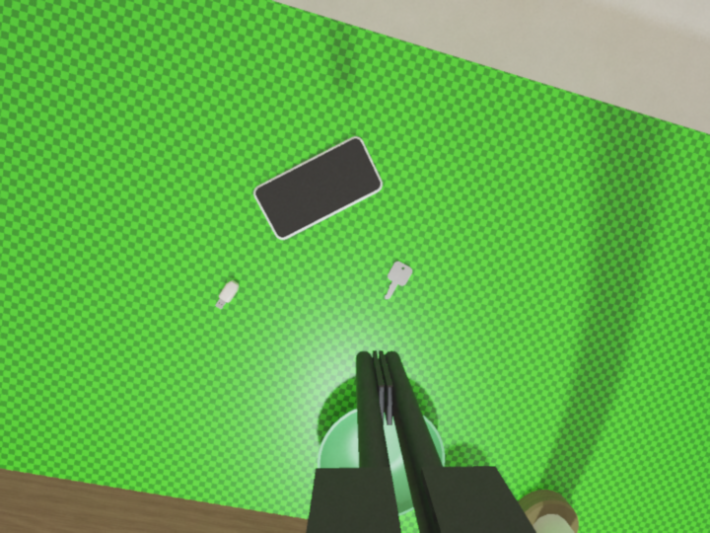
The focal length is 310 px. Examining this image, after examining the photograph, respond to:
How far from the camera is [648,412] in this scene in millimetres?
440

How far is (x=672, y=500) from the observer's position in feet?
1.52

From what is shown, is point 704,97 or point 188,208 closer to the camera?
point 188,208

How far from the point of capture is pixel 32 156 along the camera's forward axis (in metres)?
0.35

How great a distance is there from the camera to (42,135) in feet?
1.15

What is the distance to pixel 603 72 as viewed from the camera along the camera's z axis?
105.7cm

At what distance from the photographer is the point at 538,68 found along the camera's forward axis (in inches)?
41.11

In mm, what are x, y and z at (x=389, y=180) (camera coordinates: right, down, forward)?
(41, -104, 377)

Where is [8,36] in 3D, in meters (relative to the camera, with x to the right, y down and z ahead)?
(-0.372, -0.247, 0.334)

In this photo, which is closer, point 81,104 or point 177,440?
point 81,104

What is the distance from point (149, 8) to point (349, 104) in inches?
9.31

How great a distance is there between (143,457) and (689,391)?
0.75 m

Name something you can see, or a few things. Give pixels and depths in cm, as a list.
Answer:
- phone [319, 188]: 36.5 cm
- key [397, 276]: 39.0 cm
- plug [227, 293]: 37.4 cm

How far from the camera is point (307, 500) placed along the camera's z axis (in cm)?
43.0

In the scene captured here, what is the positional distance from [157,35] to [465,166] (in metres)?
0.38

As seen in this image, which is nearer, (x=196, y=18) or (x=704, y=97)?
(x=196, y=18)

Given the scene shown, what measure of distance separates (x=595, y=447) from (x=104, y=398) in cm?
66.8

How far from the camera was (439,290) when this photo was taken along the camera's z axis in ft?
1.31
